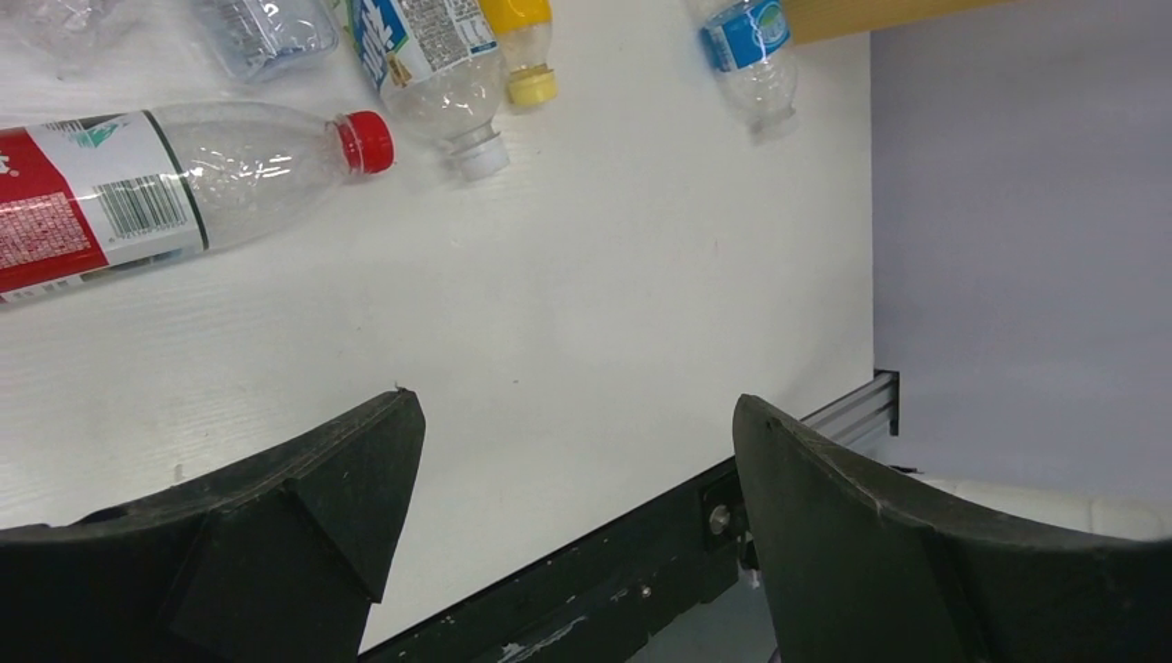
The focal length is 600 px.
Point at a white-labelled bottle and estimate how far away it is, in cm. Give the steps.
Pixel: (429, 54)
Edge pixels: (384, 101), (500, 48)
Size in the image = √((500 - 384)² + (101 - 48)²) = 128 px
Physical size ≈ 7.0 cm
Distance = focal length · physical size / size in the image = 600 · 7.0 / 128 = 32.8 cm
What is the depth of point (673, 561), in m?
0.565
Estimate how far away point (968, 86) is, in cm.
67.0
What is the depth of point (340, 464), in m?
0.103
